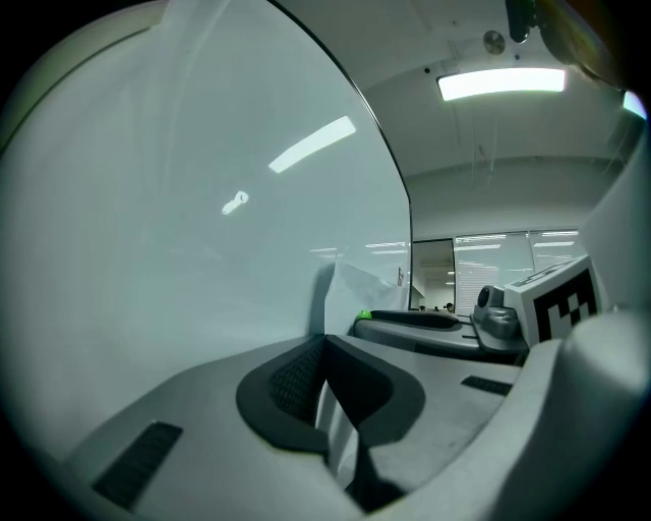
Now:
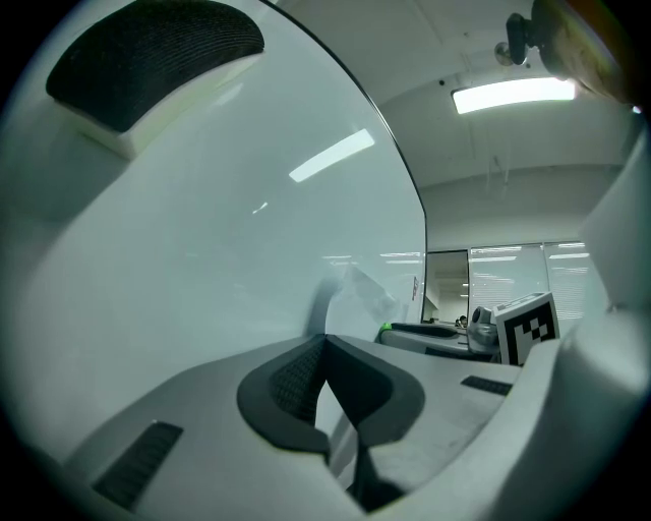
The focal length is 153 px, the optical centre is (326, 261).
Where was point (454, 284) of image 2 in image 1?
[439, 272]
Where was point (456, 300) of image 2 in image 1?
[442, 288]
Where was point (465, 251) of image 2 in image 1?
[450, 240]
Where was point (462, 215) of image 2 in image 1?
[447, 204]
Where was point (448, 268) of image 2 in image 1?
[433, 256]
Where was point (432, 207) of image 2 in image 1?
[417, 196]
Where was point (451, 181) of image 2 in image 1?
[436, 170]
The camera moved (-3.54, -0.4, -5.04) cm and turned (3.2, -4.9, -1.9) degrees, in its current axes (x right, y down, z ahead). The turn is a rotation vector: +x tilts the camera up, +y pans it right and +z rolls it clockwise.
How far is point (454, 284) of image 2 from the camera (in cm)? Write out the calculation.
Same point in image 1: (439, 272)
Lens distortion: too large to triangulate
Estimated depth ≈ 240.7 cm
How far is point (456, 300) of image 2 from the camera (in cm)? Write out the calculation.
Same point in image 1: (442, 288)
Lens distortion: too large to triangulate
Estimated depth ≈ 242.9 cm
